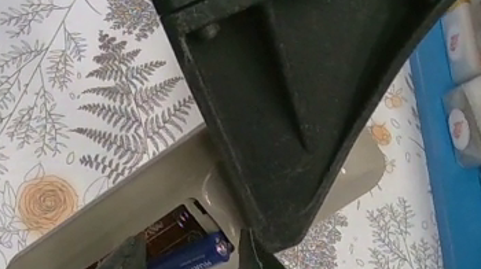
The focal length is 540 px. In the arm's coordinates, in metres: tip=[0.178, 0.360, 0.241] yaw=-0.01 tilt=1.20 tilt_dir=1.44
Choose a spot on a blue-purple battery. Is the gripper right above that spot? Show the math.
Blue-purple battery: at (198, 257)
Spot straight below the gripper: (168, 260)
Offset right in the image: about 0.008 m
Offset up in the image: about 0.001 m
Image right, in the arm's axes = (cos(yaw), sin(yaw)) = (cos(-0.01), sin(-0.01)) = (1.000, -0.010)
Image up, in the arm's axes = (-sin(yaw), cos(yaw)) = (0.010, 1.000)
Move = offset right * image right + offset up * image up = 0.008 * (1.000, -0.010) + 0.001 * (0.010, 1.000) = (0.008, 0.001) m
Goal = tip + move = (0.178, 0.360) + (0.008, 0.001) = (0.186, 0.361) m
Distance to move = sqrt(0.008^2 + 0.001^2) = 0.008 m
Lined up (within 0.02 m)? 0.008 < 0.02, so yes
